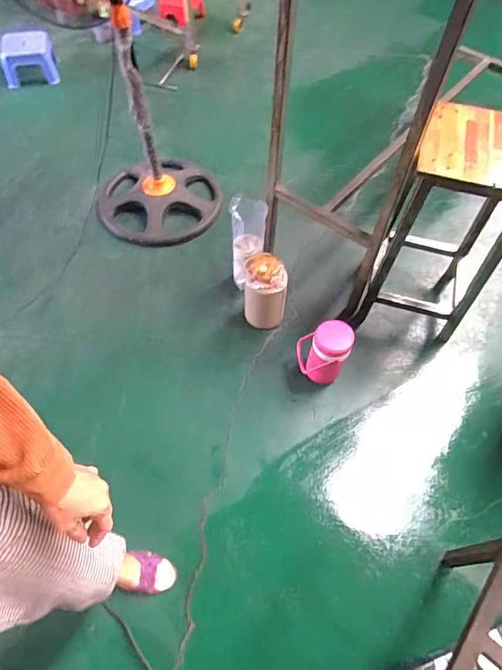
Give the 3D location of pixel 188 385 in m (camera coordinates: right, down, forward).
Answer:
(-0.198, 0.159, 1.403)

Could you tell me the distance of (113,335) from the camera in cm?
151.0

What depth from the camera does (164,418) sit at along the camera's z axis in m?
1.353

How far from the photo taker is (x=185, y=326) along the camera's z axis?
1.525 m

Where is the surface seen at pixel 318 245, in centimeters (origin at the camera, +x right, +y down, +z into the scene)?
(26.1, -35.2, 174.9)

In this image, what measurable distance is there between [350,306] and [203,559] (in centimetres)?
88.7

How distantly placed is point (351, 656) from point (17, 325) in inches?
53.73

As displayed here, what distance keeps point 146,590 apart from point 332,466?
22.70 inches

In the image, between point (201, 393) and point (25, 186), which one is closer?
point (201, 393)

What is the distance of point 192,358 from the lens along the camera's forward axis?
146.0 cm

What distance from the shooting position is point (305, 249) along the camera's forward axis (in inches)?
69.94

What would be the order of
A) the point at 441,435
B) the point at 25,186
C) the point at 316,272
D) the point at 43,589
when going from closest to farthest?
the point at 43,589 → the point at 441,435 → the point at 316,272 → the point at 25,186

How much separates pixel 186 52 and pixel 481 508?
2427mm

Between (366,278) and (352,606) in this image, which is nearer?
(352,606)

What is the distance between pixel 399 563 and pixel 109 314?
1160mm

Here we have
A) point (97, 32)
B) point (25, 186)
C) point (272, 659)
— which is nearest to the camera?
point (272, 659)

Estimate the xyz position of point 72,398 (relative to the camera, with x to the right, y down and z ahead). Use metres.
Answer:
(-0.556, 0.196, 1.393)

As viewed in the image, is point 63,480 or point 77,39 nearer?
point 63,480

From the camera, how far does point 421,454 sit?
134.3 centimetres

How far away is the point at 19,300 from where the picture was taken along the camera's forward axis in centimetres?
156.5

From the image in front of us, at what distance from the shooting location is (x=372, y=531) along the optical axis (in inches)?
47.31

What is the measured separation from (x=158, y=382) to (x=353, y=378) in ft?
2.032

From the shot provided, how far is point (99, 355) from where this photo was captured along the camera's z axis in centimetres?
147.3
